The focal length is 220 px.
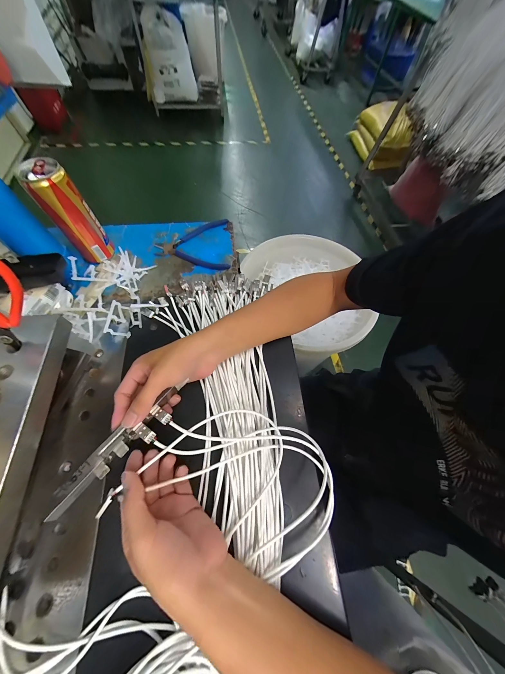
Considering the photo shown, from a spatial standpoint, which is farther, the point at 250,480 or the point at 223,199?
the point at 223,199

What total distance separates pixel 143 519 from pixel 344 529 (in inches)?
15.10

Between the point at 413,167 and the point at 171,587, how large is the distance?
6.507 feet

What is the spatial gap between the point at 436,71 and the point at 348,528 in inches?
79.52

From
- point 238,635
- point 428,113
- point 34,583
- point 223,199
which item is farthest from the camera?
point 223,199

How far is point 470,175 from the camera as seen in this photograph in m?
1.099

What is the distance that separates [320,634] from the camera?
0.649ft

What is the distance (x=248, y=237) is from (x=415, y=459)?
1.624 meters

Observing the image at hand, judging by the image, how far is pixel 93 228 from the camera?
0.372m

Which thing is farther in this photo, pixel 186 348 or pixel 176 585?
pixel 186 348

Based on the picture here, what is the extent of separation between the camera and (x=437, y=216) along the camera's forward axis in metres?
1.387

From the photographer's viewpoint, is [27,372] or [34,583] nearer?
[27,372]

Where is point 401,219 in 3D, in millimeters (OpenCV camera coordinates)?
(1064, -836, 1603)

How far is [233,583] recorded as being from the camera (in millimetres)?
189

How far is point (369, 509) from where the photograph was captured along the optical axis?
0.411 meters

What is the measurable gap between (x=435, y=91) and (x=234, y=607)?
199.0 centimetres

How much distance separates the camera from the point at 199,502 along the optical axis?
0.254 metres

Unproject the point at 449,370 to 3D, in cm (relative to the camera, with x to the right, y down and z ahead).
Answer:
(23.0, 4.0, 26.2)

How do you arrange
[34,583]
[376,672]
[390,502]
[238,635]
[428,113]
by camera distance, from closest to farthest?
[238,635] → [376,672] → [34,583] → [390,502] → [428,113]

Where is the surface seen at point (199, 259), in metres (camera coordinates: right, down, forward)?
(-0.099, -0.147, 0.424)

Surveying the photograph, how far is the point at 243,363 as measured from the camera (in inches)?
13.11

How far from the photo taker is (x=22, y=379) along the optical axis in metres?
0.204

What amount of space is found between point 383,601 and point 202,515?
27.33 inches
